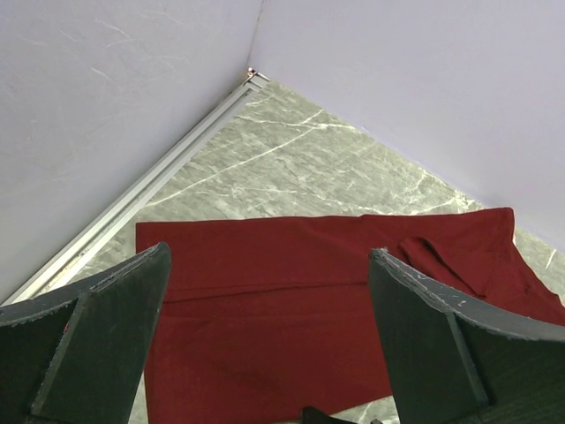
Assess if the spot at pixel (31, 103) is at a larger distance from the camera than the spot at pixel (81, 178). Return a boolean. False
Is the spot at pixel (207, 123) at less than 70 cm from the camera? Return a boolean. True
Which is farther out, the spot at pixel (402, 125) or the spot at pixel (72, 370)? The spot at pixel (402, 125).
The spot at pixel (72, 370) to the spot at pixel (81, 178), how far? About 36.0 cm.
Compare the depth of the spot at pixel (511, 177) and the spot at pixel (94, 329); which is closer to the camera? The spot at pixel (94, 329).
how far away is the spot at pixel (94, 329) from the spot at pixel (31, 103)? About 26.9 cm.
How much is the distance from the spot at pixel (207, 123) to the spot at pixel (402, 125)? About 34.3 cm.
